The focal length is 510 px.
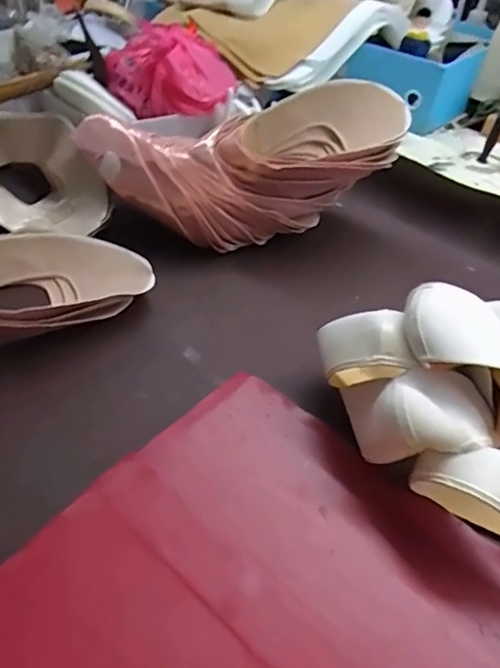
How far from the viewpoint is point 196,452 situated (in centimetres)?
40.3

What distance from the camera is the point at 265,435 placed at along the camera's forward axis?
0.42m

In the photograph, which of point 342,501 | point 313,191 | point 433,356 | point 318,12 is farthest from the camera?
point 318,12

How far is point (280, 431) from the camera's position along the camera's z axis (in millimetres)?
423

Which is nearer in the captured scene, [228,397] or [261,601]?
[261,601]

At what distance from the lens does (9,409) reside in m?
0.54

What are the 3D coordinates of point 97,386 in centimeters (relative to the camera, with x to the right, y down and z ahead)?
(-16.9, 5.9, 56.1)

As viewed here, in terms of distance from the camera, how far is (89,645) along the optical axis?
299mm

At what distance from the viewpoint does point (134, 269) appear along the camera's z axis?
59.2 centimetres

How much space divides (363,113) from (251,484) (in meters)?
0.46

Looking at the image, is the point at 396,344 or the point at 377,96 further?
the point at 377,96

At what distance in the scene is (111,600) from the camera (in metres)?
0.32

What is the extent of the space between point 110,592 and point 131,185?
0.42m

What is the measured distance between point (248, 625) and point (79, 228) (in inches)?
17.81

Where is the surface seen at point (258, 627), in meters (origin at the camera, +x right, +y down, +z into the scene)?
(0.005, 0.182, 0.315)

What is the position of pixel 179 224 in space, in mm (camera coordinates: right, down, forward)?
(-83, -129, 594)

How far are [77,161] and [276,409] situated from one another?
15.91 inches

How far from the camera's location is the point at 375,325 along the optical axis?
15.03 inches

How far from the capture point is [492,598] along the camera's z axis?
0.35m

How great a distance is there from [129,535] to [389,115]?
534mm

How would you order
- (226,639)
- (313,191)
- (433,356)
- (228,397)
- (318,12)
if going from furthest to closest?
(318,12)
(313,191)
(228,397)
(433,356)
(226,639)

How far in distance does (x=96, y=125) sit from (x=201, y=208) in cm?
15.7

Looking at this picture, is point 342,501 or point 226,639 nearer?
point 226,639
